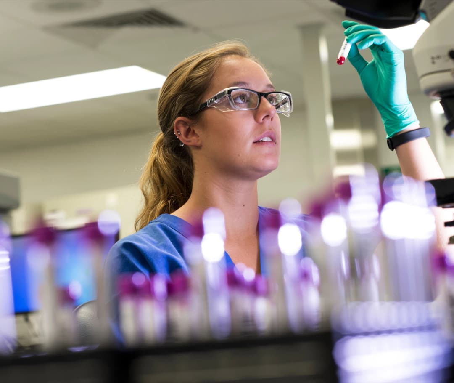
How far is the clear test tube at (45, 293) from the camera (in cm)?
107.4
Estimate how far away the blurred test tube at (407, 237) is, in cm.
112.6
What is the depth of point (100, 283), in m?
1.103
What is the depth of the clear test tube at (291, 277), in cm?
113.1
